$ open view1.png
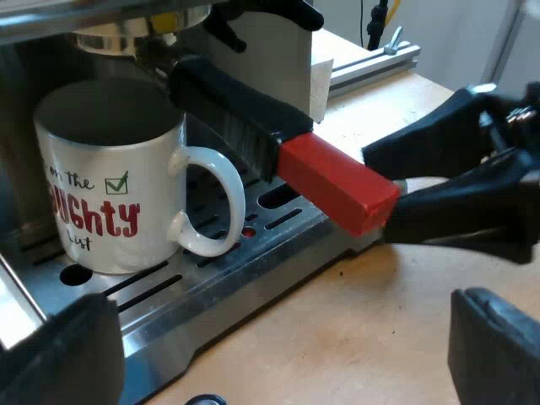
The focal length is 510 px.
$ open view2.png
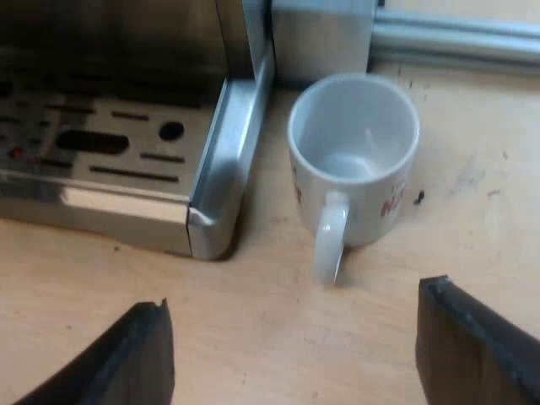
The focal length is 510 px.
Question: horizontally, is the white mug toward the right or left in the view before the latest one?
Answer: left

